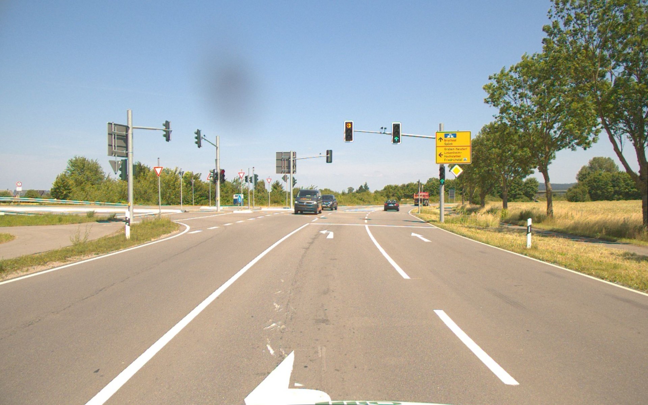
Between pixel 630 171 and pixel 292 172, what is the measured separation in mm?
37860

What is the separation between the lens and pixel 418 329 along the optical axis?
21.2 ft

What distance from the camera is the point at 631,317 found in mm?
7456

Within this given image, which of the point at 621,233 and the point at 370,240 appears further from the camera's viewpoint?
the point at 621,233

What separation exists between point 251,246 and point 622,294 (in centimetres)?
1027

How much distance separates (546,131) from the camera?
131 feet

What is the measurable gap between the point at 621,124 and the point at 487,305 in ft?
73.0

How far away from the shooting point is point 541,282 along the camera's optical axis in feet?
34.3

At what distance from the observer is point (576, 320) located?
7160mm

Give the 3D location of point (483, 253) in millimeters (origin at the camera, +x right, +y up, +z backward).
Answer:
(4502, -1500, -15876)

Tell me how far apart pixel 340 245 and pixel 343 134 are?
1947cm

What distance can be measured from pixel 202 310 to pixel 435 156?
29530 mm

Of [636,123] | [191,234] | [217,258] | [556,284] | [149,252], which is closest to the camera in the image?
[556,284]

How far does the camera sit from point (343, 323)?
6.75m

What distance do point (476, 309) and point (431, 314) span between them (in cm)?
82

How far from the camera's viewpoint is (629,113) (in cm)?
2394

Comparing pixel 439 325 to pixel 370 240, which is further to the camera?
pixel 370 240

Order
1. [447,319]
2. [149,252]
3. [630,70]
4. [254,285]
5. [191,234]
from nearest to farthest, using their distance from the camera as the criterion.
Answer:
[447,319] < [254,285] < [149,252] < [191,234] < [630,70]

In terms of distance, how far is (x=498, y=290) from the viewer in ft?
30.2

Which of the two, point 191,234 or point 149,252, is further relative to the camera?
point 191,234

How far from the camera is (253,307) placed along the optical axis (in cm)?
755

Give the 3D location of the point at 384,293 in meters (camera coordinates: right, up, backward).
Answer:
(0.89, -1.45, -8.83)

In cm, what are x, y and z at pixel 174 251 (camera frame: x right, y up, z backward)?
(-422, -137, -1489)
